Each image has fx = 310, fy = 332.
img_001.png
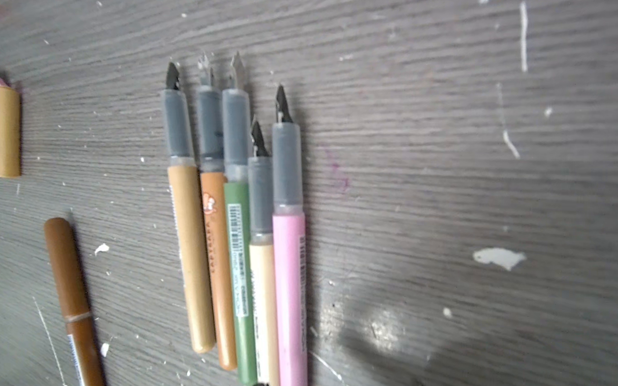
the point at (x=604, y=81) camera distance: 2.8 inches
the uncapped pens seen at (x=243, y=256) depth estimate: 4.8 inches
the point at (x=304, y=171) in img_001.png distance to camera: 4.7 inches
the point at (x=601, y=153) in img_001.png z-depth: 2.8 inches
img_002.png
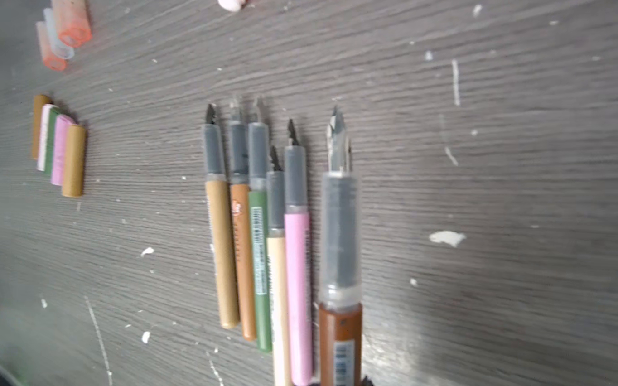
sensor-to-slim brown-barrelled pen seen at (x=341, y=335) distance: 2.9 inches
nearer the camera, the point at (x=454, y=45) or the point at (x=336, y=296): The point at (x=336, y=296)
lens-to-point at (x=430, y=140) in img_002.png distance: 4.8 inches
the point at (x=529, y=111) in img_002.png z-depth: 4.0 inches
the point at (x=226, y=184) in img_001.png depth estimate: 4.9 inches
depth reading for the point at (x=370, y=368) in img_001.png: 4.1 inches
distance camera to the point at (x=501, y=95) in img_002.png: 4.2 inches
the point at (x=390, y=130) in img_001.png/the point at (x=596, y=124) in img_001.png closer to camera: The point at (x=596, y=124) in img_001.png
